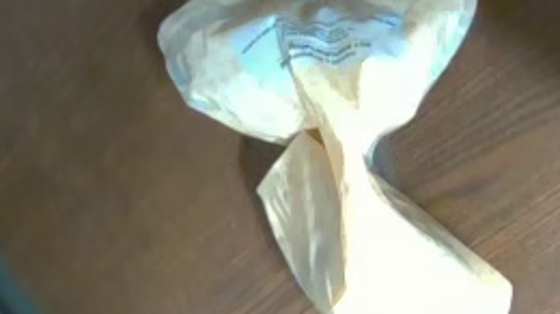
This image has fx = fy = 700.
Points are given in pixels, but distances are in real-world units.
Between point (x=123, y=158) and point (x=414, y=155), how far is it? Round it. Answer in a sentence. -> Taking depth into account, point (x=414, y=155) and point (x=123, y=158) are 6 in apart.
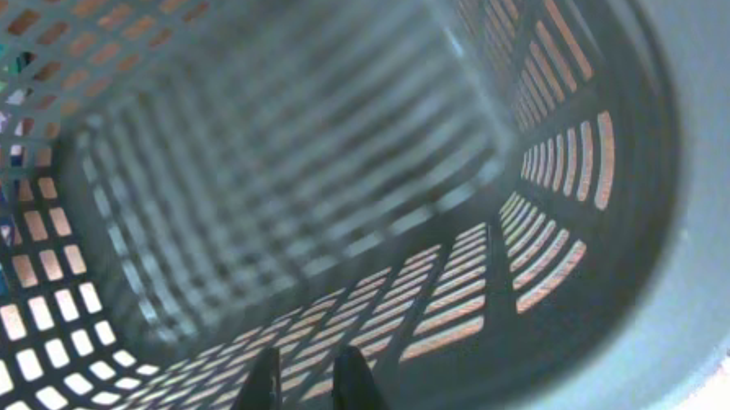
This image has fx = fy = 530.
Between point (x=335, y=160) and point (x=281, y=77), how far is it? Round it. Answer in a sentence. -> Taking depth into account, point (x=281, y=77) and point (x=335, y=160) are 3 in apart.
